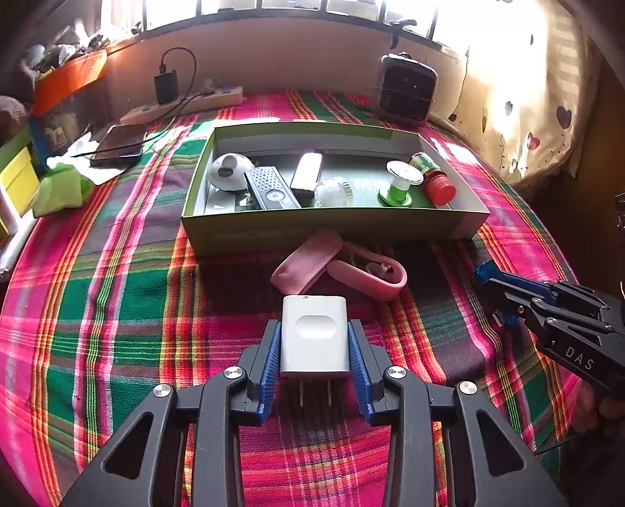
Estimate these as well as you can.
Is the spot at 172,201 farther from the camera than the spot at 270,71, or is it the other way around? The spot at 270,71.
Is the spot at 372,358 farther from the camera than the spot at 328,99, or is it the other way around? The spot at 328,99.
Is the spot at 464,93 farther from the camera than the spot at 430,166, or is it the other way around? The spot at 464,93.
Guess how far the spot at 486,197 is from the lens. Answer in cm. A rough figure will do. 26 cm.
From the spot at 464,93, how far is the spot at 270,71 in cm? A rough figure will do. 49 cm.
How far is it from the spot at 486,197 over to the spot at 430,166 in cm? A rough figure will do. 13 cm.
